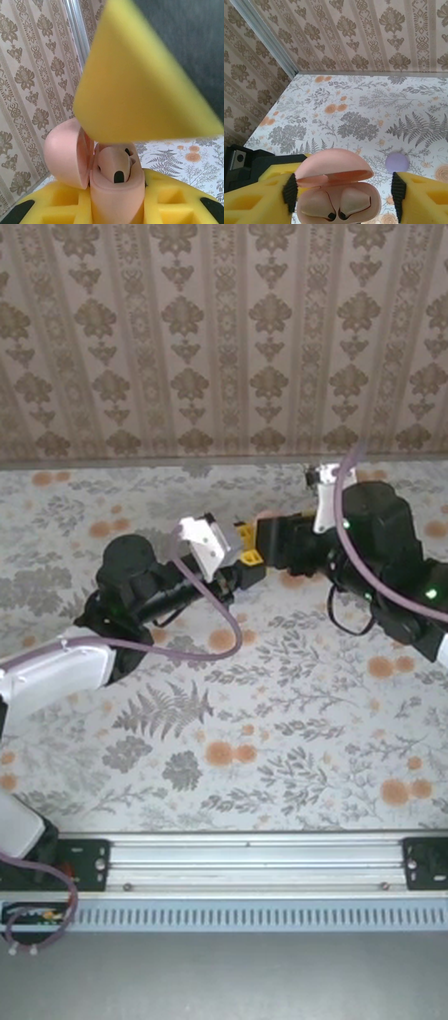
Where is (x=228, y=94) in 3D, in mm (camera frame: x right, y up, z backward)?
(-386, 63, -666)

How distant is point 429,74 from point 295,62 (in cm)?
56.2

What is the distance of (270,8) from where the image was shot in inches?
24.84

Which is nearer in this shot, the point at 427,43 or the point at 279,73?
the point at 427,43

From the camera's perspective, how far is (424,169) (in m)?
0.368

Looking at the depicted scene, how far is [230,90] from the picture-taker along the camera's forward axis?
26.25 inches

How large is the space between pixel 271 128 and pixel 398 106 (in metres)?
0.438

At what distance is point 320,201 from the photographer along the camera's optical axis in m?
0.098

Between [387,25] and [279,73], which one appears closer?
[387,25]

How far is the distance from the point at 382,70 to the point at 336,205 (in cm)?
58.4

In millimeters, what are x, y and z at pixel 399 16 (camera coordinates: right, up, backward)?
(160, 241, -451)

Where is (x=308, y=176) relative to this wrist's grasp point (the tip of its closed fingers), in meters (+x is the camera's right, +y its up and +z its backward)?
(-0.020, 0.000, -0.006)

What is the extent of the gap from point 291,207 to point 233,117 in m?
0.700

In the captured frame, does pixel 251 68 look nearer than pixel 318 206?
No

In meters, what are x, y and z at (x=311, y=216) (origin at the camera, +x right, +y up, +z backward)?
(-0.013, -0.058, -0.101)

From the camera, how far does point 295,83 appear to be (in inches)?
30.58

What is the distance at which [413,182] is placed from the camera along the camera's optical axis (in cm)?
7.6

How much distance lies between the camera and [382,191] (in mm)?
376

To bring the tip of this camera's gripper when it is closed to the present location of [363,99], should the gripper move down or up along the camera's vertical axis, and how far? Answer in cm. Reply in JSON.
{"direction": "up", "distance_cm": 7.5}

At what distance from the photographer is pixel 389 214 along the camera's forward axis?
34.5cm

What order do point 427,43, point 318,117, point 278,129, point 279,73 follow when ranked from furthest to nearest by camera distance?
point 279,73 → point 278,129 → point 318,117 → point 427,43

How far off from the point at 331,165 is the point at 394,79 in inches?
20.29

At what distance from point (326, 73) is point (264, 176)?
65.0 centimetres

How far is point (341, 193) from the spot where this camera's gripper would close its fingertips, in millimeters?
13

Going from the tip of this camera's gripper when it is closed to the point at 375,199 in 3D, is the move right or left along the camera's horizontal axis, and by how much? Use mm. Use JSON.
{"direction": "right", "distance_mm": 17}

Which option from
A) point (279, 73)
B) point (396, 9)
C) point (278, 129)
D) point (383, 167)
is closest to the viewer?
point (383, 167)

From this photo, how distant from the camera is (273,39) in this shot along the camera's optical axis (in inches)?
29.34
